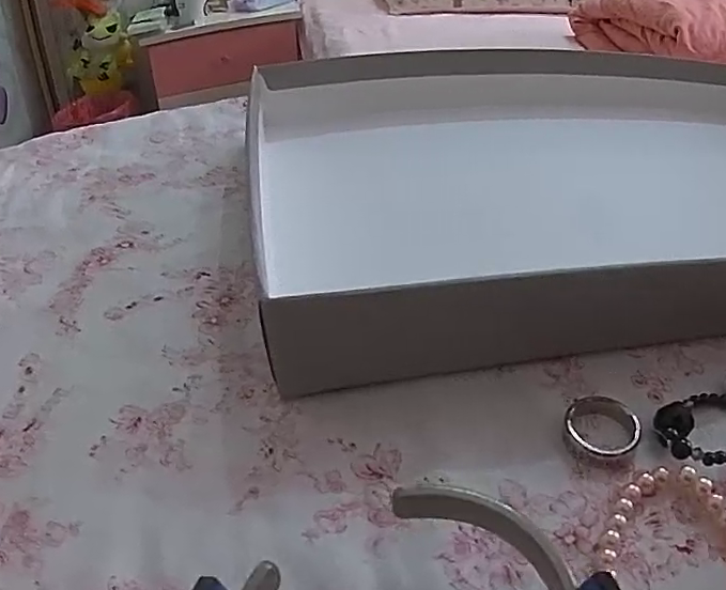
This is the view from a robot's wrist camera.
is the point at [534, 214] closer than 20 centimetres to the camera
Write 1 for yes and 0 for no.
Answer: 0
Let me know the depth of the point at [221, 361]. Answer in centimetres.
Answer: 19.9 centimetres
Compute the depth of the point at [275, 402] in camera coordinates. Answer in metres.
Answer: 0.184 metres
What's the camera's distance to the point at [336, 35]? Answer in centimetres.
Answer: 155.2 centimetres
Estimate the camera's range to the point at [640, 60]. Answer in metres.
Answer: 0.349 metres
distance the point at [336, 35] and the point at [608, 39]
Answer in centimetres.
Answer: 64.7 centimetres
